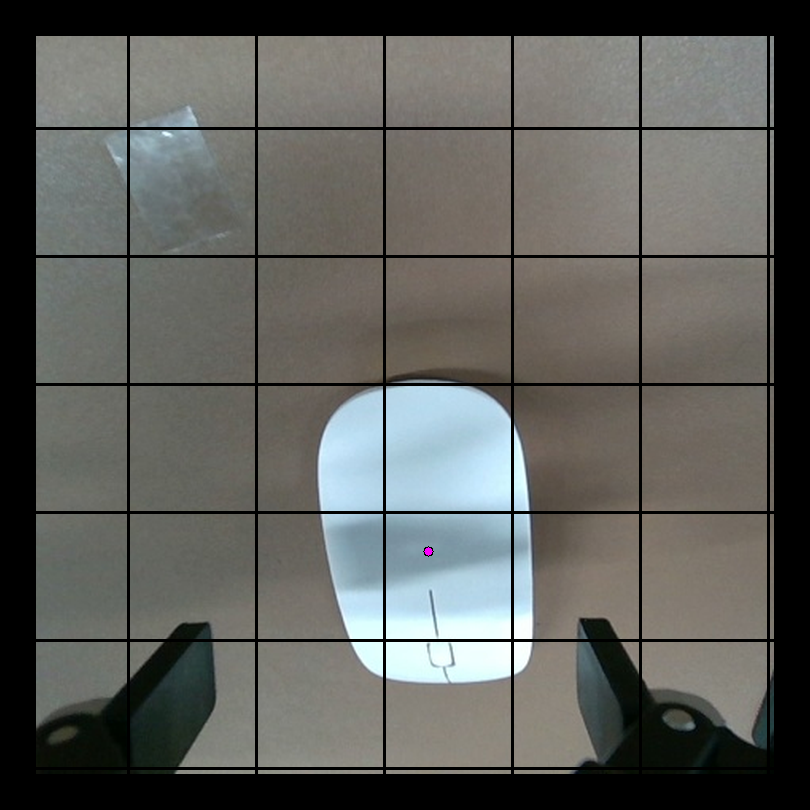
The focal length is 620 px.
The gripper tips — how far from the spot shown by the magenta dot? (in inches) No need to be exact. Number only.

1

